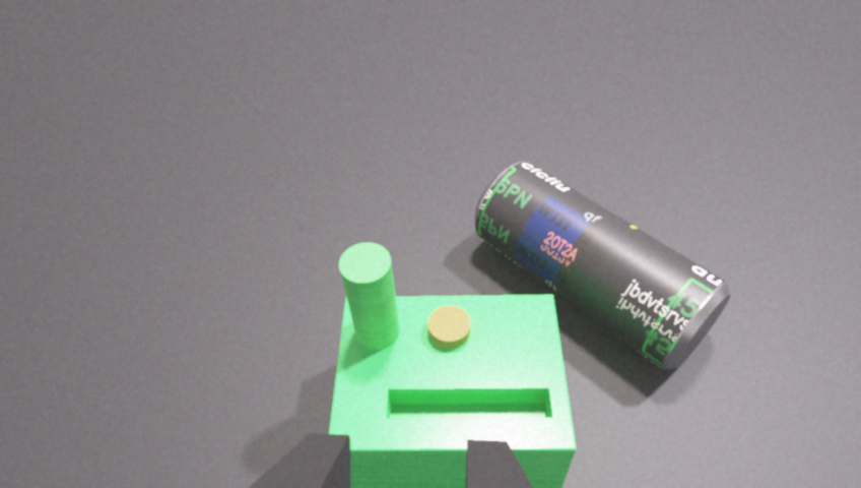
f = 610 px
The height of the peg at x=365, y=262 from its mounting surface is 2 inches.
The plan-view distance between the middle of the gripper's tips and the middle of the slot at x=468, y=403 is 3 inches.
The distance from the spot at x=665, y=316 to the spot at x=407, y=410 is 5 inches.
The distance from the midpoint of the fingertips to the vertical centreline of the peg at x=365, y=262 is 4 inches.
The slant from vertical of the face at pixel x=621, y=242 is 86°.
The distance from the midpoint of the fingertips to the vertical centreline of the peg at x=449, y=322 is 4 inches.
